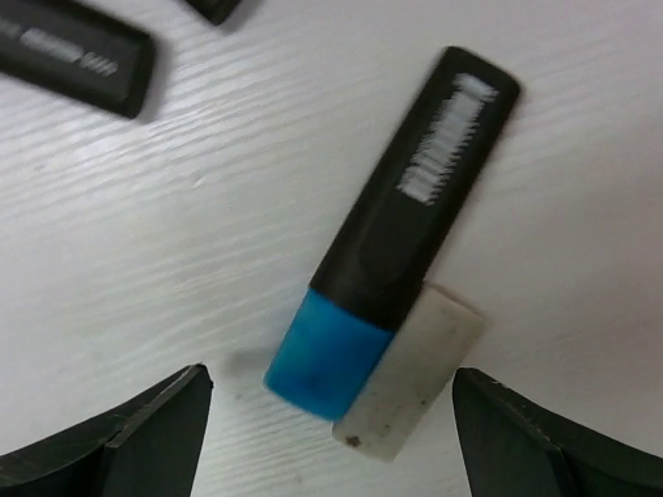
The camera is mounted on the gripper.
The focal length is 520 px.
Estimate the straight-line distance from the gripper tips to the white eraser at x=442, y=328.
A. 2.8 inches
B. 5.8 inches
C. 11.7 inches
D. 1.4 inches

D

